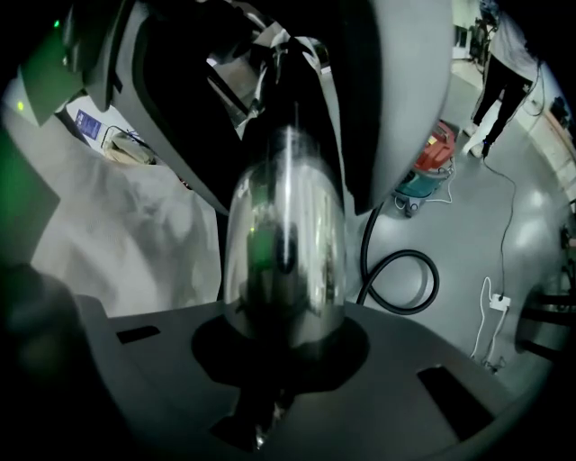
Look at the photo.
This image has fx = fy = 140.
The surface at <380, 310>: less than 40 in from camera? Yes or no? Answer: Yes.
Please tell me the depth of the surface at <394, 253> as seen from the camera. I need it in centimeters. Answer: 64.3 cm, roughly.
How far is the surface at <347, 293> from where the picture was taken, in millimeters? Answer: 712 mm.
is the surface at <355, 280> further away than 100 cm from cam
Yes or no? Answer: No.
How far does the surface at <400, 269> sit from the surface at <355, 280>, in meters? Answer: 0.271 m
